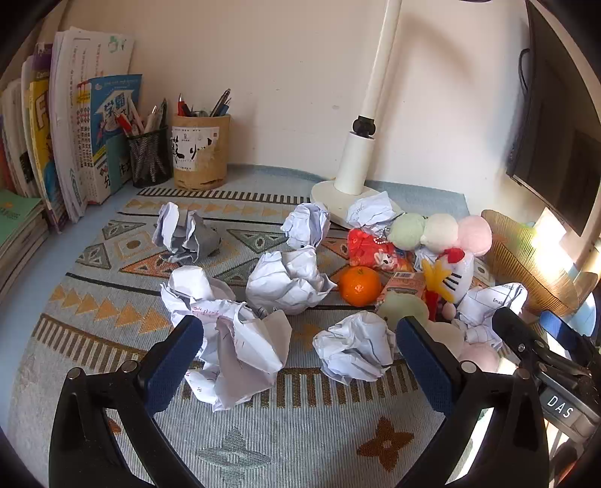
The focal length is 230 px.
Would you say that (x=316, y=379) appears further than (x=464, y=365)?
Yes

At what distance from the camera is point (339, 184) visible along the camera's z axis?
1.215ft

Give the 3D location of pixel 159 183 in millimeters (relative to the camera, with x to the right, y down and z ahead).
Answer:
(-246, -119, 345)

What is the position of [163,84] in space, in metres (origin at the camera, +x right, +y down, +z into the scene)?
(-0.246, -0.306, 0.288)

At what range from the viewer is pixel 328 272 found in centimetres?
23.8

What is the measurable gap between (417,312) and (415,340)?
0.231 ft

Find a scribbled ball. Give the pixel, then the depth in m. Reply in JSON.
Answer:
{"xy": [240, 353], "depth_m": 0.108}

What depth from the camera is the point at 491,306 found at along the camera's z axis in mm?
137

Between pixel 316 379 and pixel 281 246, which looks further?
pixel 281 246

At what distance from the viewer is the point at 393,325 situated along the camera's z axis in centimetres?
15.2

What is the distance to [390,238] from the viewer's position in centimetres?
22.9

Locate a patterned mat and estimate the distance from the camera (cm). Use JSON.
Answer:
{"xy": [112, 330], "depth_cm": 13.7}

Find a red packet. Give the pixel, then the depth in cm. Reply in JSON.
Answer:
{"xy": [370, 250], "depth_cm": 24.5}

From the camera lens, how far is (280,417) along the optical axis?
12.0 centimetres

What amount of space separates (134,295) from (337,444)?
203 mm

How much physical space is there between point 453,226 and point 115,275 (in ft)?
1.126

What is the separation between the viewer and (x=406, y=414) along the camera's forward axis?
12.5 cm

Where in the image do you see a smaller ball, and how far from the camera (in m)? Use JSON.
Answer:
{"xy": [355, 349], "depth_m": 0.133}

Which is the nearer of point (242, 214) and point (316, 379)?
point (316, 379)

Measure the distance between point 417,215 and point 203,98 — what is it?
38.9cm

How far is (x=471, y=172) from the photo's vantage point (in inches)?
16.66
